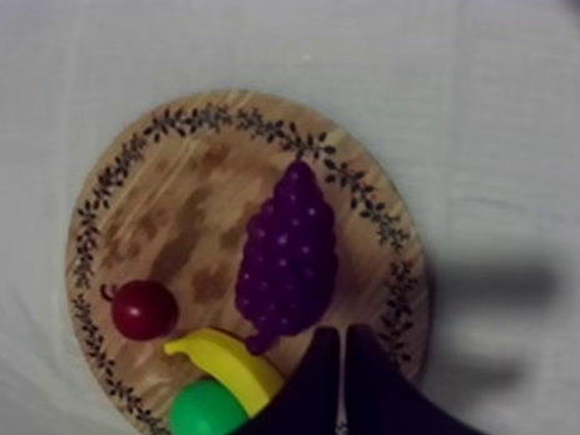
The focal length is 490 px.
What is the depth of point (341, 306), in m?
0.36
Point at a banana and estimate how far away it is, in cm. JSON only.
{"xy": [243, 372], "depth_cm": 34.6}
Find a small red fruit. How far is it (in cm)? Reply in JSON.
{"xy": [143, 305], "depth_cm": 35.8}
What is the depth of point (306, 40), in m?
0.35
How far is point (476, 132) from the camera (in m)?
0.33
